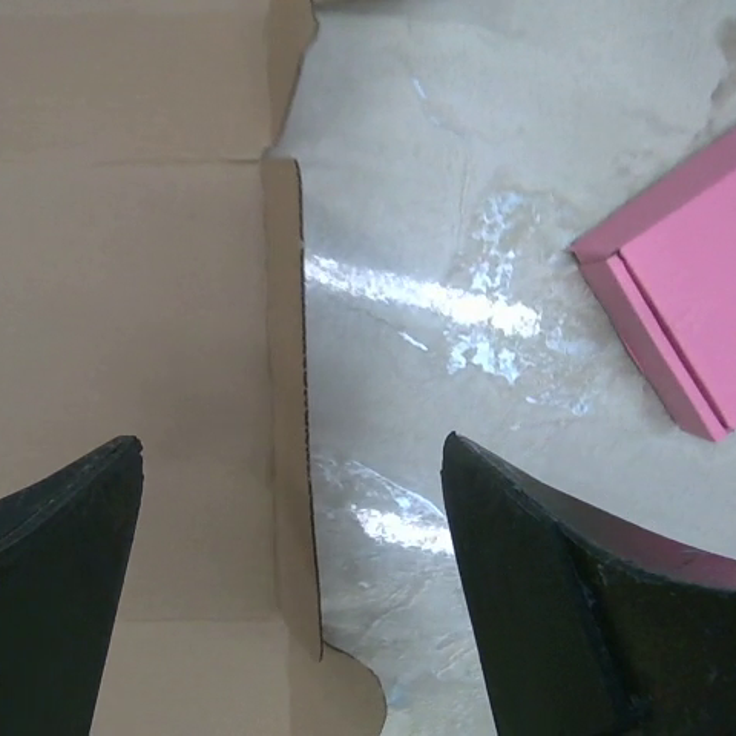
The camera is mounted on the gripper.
Please estimate how far the paper box located at (x=46, y=221) lies ahead of the gripper tips along its pointing axis.
A) 2in B) 8in C) 4in
C) 4in
Operator check: the paper box located at (x=46, y=221) left or right of TCP?
A) right B) left
B) left
